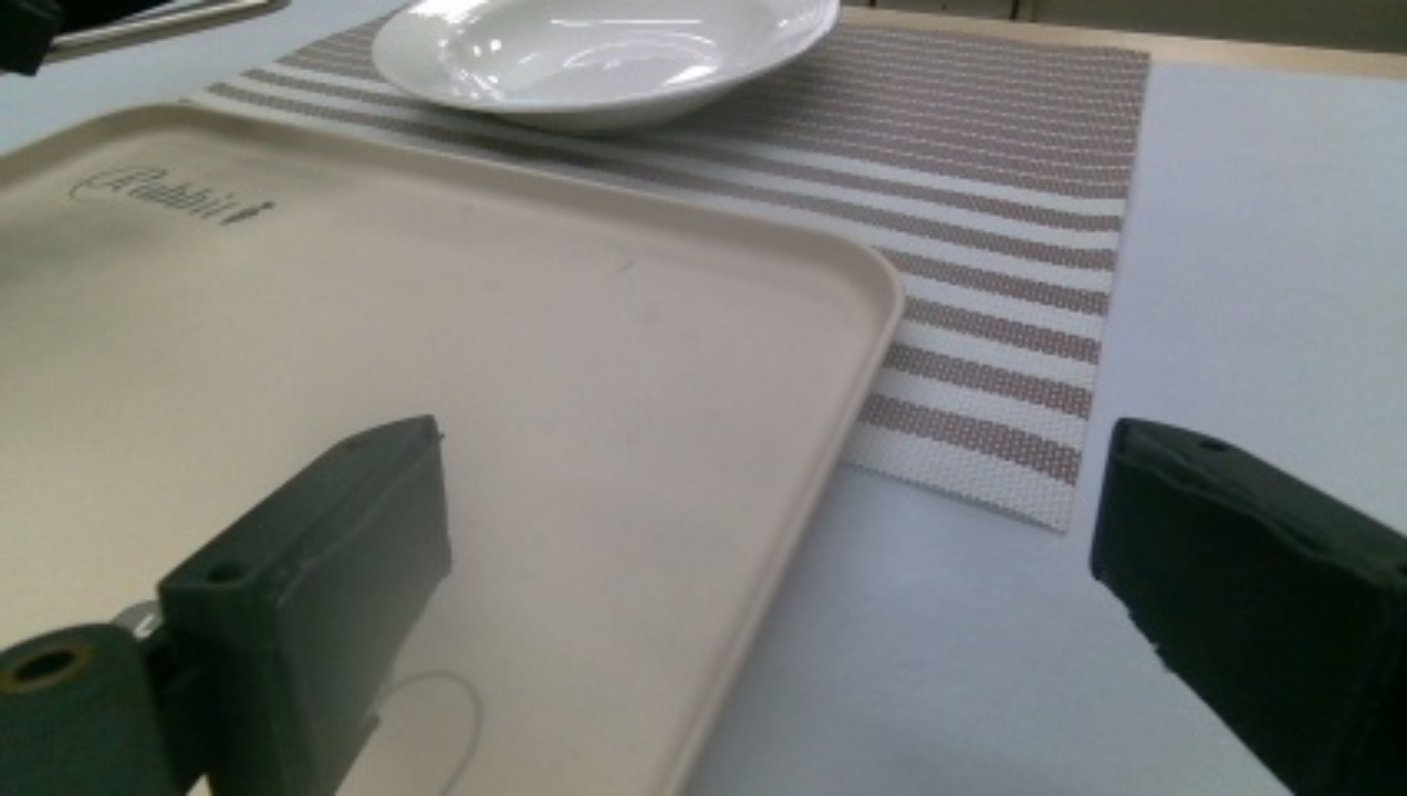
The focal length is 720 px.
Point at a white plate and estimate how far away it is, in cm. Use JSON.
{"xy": [565, 64], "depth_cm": 36.0}
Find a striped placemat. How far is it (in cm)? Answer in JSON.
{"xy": [934, 144], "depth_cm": 28.6}
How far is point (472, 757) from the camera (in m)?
0.134
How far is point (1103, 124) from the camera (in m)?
0.291
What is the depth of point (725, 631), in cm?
14.7
